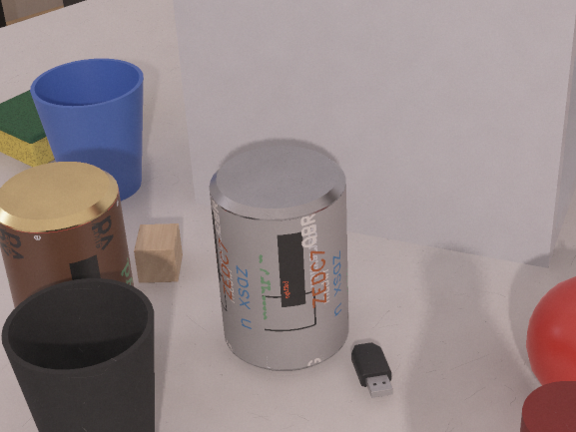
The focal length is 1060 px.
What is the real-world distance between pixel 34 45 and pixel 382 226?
470 mm

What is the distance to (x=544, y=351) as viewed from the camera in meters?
0.539

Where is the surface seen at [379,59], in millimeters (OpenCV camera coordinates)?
(55, -95, 640)

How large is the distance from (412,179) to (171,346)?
187mm

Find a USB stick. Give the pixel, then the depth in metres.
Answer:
(372,369), 0.584 metres

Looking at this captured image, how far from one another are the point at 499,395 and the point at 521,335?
5.4 cm

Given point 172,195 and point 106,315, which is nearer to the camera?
point 106,315

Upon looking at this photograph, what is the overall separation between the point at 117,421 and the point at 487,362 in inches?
8.73

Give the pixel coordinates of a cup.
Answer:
(95, 125)

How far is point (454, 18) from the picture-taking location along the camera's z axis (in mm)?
608

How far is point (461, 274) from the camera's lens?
26.41 inches

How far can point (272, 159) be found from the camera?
584 mm

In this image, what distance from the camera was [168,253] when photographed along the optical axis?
2.184 feet

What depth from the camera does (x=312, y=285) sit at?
0.568 m

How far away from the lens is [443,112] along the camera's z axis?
0.643m

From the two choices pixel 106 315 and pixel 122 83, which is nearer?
pixel 106 315

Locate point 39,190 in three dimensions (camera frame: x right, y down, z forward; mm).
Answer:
(-129, -13, 545)

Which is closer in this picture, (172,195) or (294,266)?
(294,266)

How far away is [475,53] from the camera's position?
2.017 feet

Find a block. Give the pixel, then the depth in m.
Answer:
(158,252), 0.665 m
